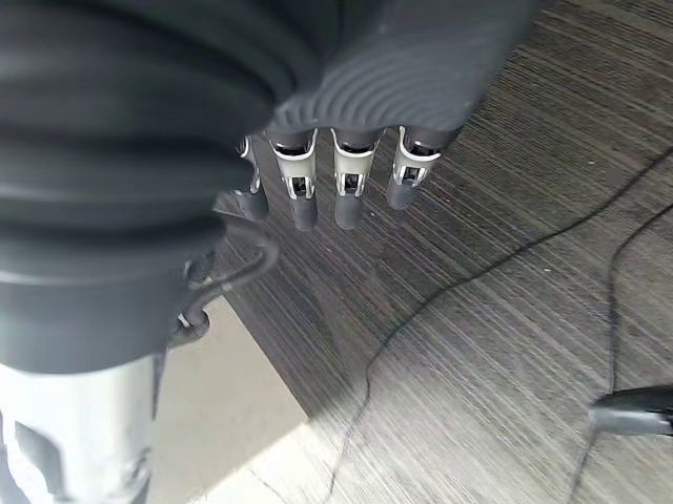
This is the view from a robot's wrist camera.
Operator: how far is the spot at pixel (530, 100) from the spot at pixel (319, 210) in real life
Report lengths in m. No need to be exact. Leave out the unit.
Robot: 0.50
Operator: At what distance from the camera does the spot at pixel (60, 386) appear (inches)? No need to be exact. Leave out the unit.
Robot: 2
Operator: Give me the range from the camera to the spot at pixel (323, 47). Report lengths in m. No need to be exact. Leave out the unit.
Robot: 0.06
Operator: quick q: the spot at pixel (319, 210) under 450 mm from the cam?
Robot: no
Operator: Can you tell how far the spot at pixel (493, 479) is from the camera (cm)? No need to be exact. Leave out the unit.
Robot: 70
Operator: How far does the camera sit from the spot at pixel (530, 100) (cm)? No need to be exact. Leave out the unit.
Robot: 53
